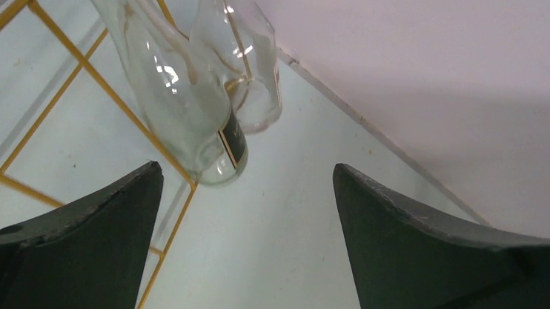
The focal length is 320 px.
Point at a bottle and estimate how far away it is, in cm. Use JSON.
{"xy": [230, 29], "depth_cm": 30.1}
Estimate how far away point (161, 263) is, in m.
0.368
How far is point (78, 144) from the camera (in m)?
0.350
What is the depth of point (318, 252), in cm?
48.3
